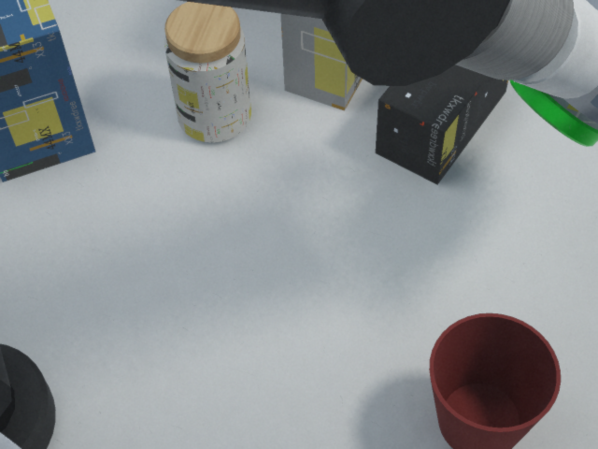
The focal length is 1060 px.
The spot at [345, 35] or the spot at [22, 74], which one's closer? The spot at [345, 35], by the look of it.
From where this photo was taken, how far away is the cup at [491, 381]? I'd estimate 81.6 centimeters.
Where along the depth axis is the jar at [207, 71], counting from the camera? I'd estimate 87.8 centimeters.
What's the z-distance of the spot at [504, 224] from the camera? I'd estimate 90.7 centimeters.
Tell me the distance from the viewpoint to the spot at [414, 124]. Roughly 88.7 centimeters from the viewpoint.
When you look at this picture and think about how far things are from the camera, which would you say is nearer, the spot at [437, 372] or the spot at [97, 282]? The spot at [437, 372], I think.
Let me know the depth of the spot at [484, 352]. About 79.2 centimeters from the camera.
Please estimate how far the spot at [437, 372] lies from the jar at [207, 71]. I'd say 31.3 centimeters.
